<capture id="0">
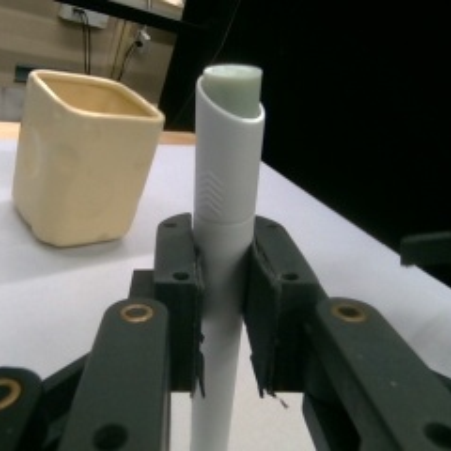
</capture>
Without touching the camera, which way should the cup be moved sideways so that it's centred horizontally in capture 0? right
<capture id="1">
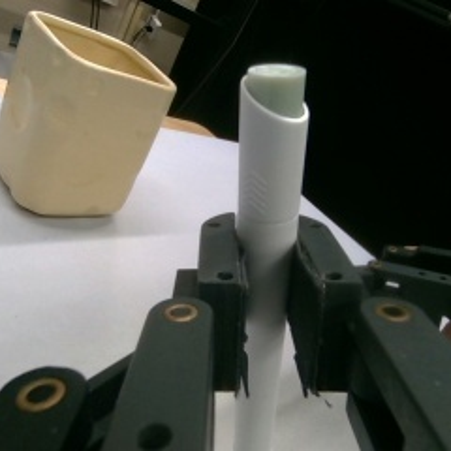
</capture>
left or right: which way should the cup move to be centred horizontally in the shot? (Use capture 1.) right
